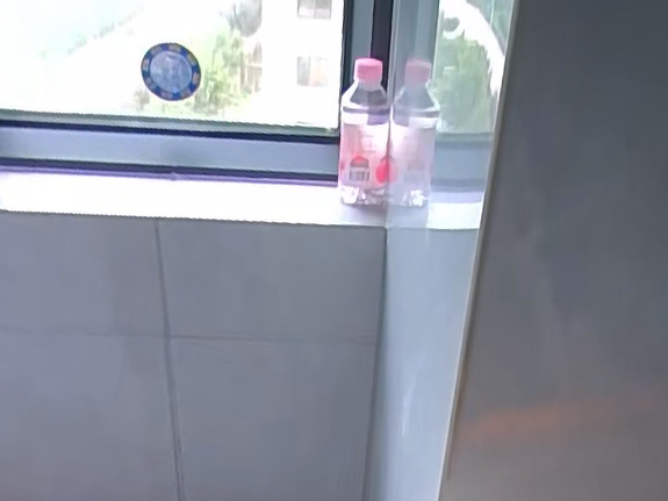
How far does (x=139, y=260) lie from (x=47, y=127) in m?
0.207

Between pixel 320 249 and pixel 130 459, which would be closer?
pixel 320 249

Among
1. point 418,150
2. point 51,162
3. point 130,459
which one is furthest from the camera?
point 130,459

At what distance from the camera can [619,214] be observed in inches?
13.19

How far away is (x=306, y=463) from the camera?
3.398 feet

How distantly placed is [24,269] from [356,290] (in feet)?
1.267

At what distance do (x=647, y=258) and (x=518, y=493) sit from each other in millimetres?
172

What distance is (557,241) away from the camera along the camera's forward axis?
13.70 inches

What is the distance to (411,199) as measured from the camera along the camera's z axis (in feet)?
2.834

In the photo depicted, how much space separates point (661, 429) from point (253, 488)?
75.6 cm

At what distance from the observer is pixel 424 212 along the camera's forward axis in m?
0.882

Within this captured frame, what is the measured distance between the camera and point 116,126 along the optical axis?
91.3 cm

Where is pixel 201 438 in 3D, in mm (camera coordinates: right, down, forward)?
(-181, 257, 1025)

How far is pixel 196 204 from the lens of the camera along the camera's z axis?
0.896m

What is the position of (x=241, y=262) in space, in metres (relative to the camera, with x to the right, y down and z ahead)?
(-0.108, 0.013, 0.867)

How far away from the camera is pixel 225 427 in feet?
3.324

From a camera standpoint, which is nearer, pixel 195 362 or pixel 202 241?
pixel 202 241

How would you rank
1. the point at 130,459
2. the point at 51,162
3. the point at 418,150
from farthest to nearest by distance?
the point at 130,459 → the point at 51,162 → the point at 418,150

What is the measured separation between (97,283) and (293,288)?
0.762 ft

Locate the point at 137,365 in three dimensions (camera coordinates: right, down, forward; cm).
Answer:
(-24.8, 14.5, 94.9)

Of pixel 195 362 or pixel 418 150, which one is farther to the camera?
pixel 195 362

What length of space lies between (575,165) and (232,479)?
858 millimetres

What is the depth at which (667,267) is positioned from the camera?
35.5 centimetres
